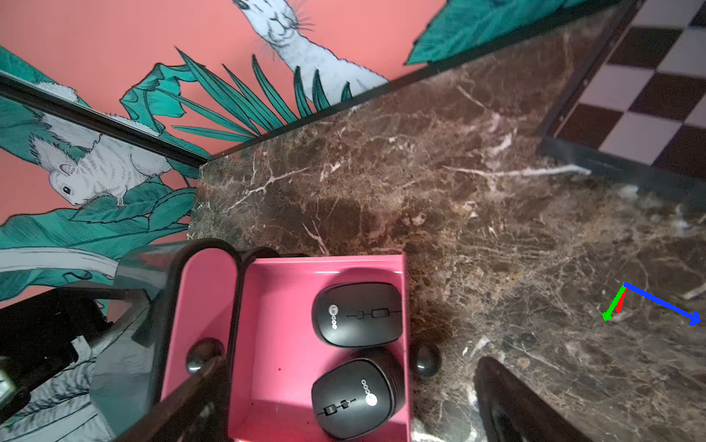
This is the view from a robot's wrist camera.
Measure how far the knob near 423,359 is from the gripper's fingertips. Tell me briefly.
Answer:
The knob near 423,359 is 14.4 cm away.
